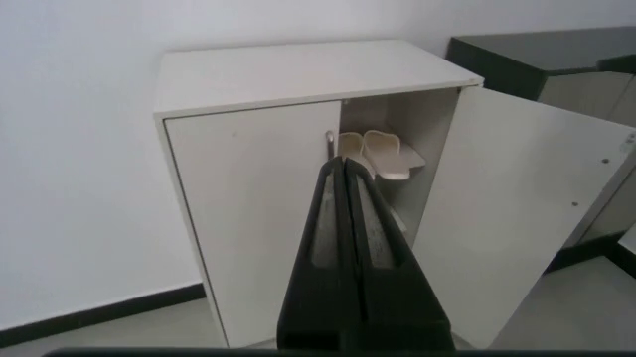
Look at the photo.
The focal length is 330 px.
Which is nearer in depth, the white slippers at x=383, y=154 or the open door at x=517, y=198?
The closer one is the open door.
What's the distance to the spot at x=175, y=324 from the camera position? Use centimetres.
Its depth is about 100.8 cm.
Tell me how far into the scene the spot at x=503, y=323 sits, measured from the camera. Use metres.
Maybe 0.750 m.
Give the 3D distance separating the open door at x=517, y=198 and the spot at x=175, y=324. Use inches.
About 39.1 in.
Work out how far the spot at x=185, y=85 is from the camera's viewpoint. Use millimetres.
476 mm.
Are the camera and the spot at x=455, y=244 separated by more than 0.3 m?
yes
